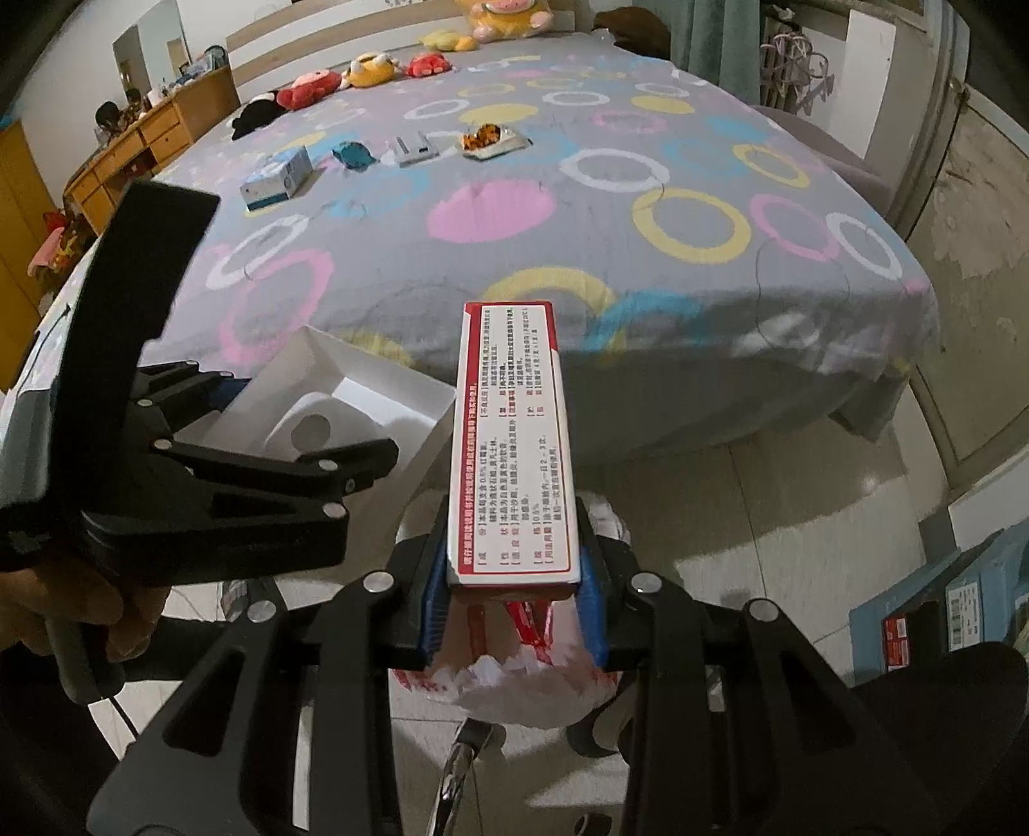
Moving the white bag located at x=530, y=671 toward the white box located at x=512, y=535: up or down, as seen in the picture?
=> Up.
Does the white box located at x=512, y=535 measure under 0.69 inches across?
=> Nope.
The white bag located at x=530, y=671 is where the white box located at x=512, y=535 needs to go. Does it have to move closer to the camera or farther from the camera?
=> Farther.
